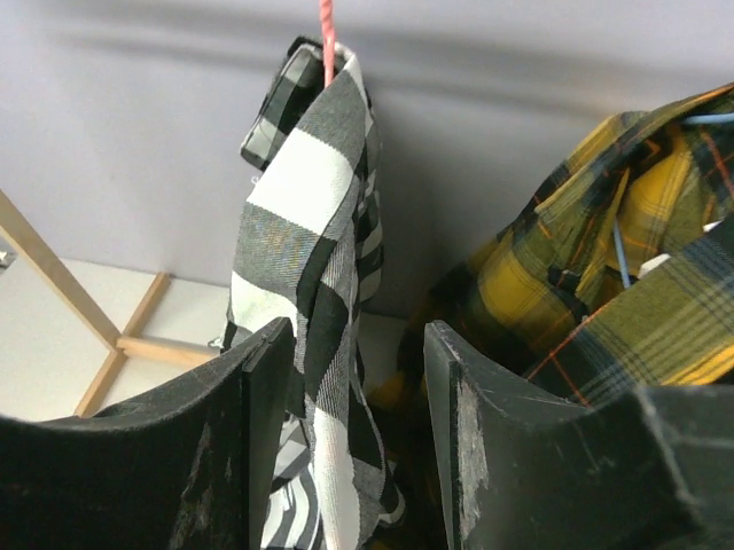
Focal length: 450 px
Can you see the yellow shirt? Reply YES or NO. Answer: YES
Would the surface at (297,387) be farther from the viewpoint than the surface at (140,172)? Reply YES or NO. Answer: NO
So how far is the surface at (310,162) from the surface at (499,353) in cm? A rough figure will do. Spell it out. Answer: thirty-two centimetres
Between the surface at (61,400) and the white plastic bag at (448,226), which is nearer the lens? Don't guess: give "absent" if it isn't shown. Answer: absent
Locate the black-and-white shirt with one point. Don't guess: give "absent" if it isn't shown. Answer: (315,218)
